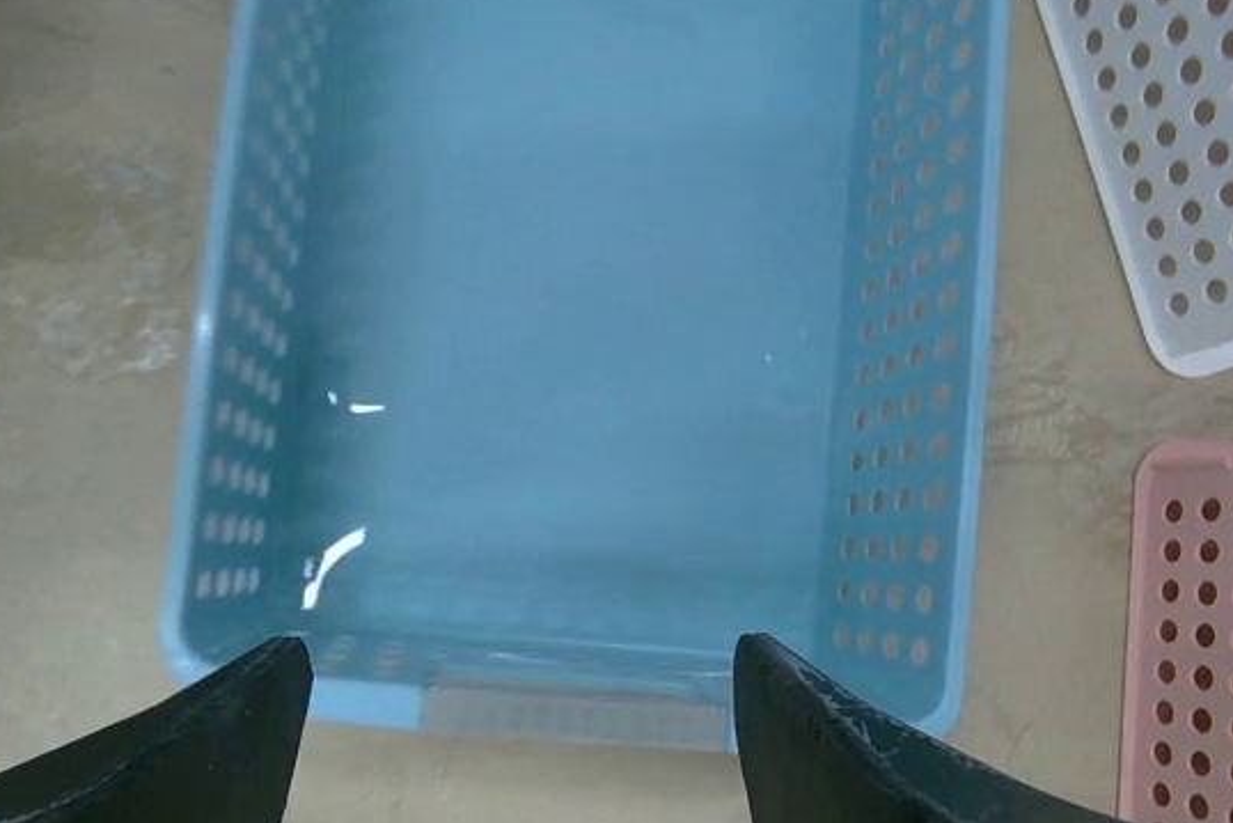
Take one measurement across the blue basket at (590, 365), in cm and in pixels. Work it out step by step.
True size ≈ 20.9 cm
Edge pixels: (200, 305), (987, 356)
Size in pixels = √((987 − 200)² + (356 − 305)²) = 789 px
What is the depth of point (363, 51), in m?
0.311
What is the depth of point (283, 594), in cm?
29.7
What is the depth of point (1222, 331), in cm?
31.7
